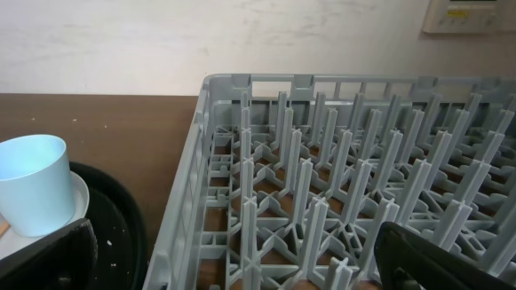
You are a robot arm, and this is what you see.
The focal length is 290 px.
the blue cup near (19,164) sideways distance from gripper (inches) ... left by 8.8
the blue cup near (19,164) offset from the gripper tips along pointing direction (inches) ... 7.2
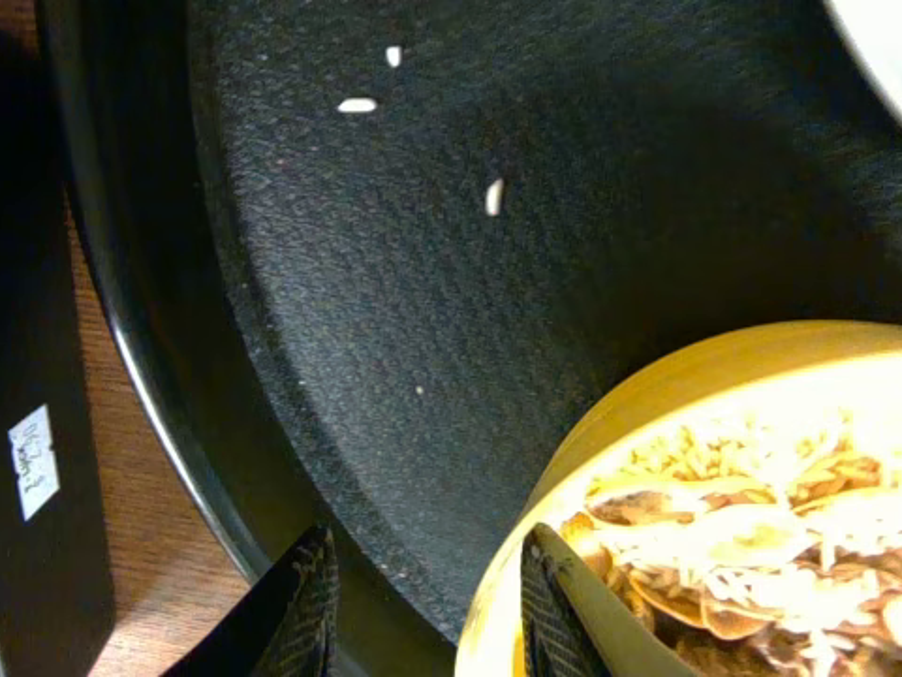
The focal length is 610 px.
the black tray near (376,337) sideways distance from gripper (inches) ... left by 0.4
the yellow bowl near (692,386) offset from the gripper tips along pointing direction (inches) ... 0.5
